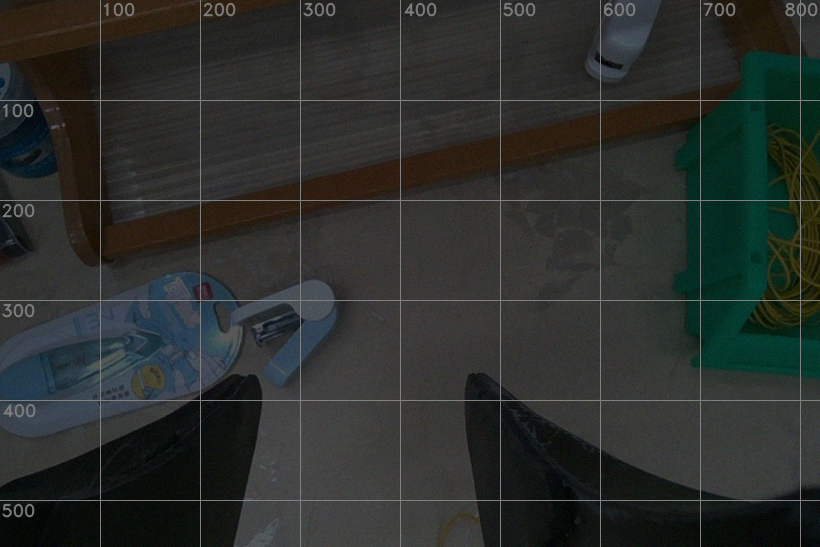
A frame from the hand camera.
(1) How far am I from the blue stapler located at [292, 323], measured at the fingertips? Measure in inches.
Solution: 7.3
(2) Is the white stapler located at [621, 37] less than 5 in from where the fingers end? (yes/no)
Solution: No.
